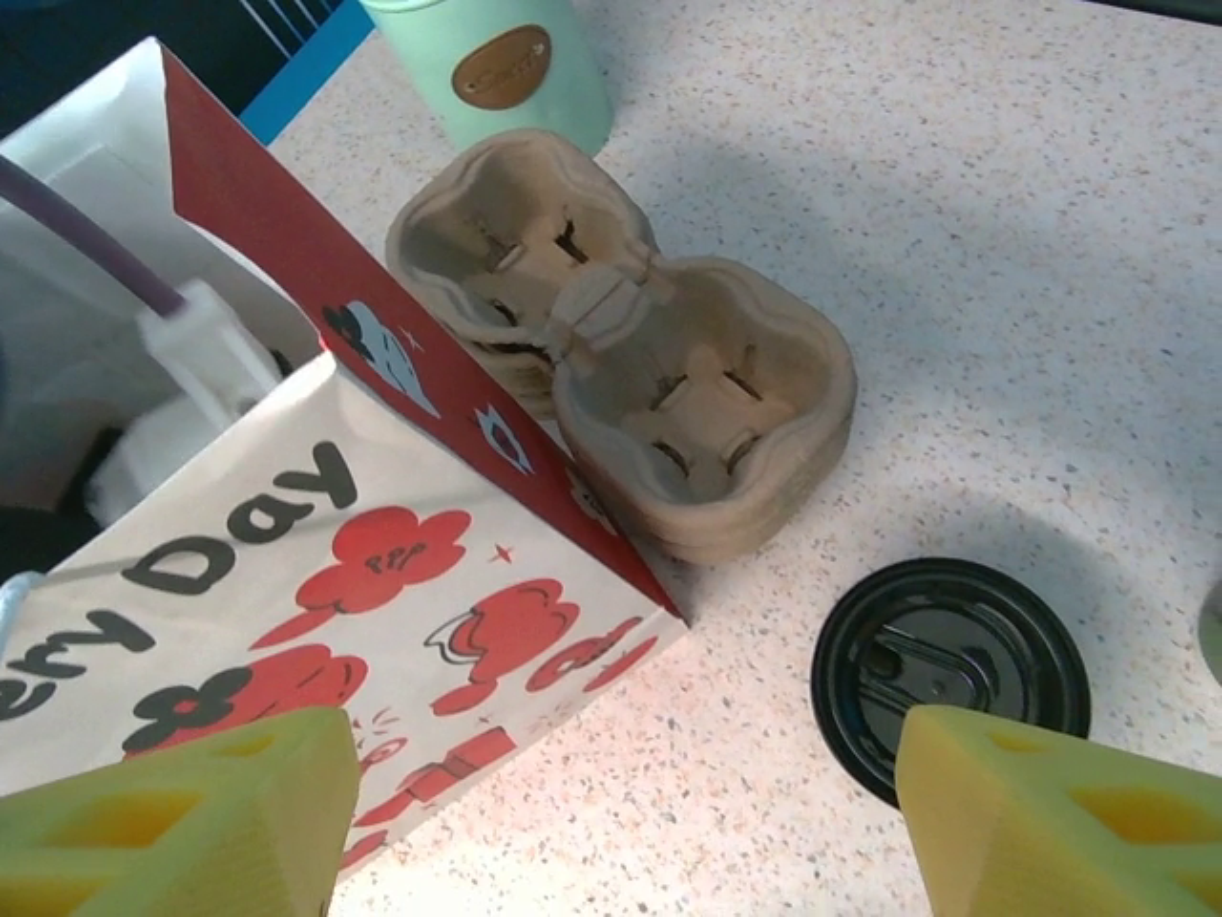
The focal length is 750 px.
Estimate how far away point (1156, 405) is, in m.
0.321
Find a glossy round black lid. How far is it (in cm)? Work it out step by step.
Location: (936, 629)
Opposite edges: (816, 713), (1062, 624)
Size in pixels = sqrt((1062 - 816)^2 + (713 - 624)^2) = 262 px
True size: about 8.9 cm
Distance = focal length * true size / size in pixels = 750 * 8.9 / 262 = 25.5 cm
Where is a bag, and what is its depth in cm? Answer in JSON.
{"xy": [384, 549], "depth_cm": 15.8}
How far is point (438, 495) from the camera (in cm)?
15.4
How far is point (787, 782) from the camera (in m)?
0.310
